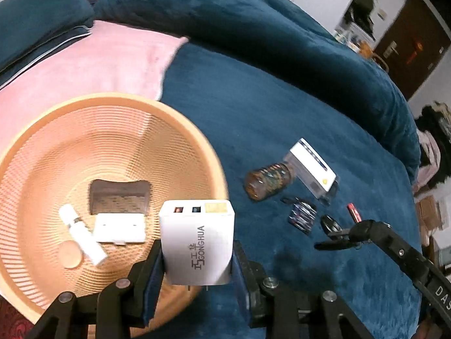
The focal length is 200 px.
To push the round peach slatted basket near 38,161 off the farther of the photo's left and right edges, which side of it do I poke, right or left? left
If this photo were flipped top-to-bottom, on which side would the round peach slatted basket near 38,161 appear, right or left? left
